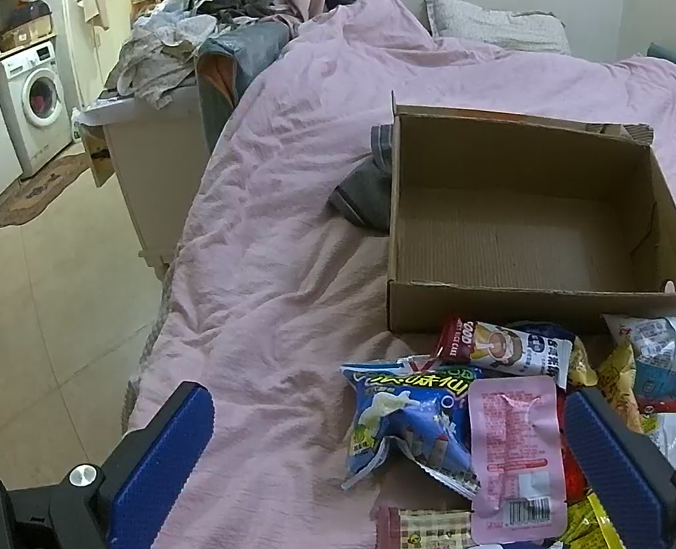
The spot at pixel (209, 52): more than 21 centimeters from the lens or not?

Yes.

